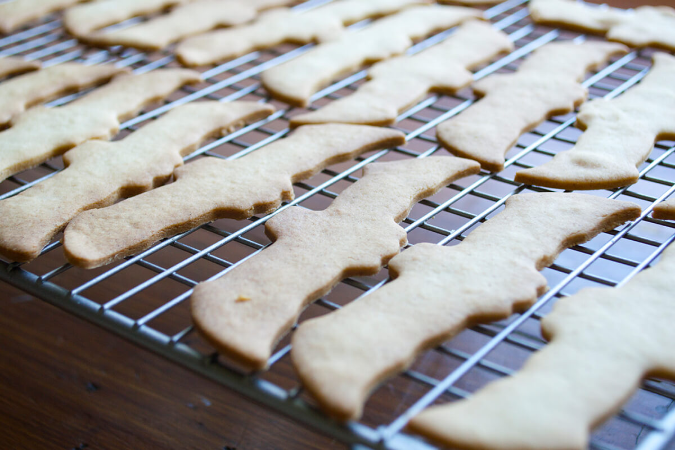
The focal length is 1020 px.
How far does the camera sit from the sugar cookie at (445, 295)? Measure in centimetres. Answer in JSON.
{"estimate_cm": 24.0}
From this vantage point, how far off is the point at (423, 273)? Measure in centimetres. Answer in JSON.
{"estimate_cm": 24.8}
What is the depth value of the point at (544, 379)? Measure in centimetres. Answer in JSON.
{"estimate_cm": 21.4}
Please tell me the depth of the point at (234, 311) as seen from the camera. Measure in centimetres. Answer in JSON.
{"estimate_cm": 23.5}
For this image, determine the depth of the point at (398, 367). Measure in centimetres. Answer in JSON.
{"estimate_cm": 22.1}
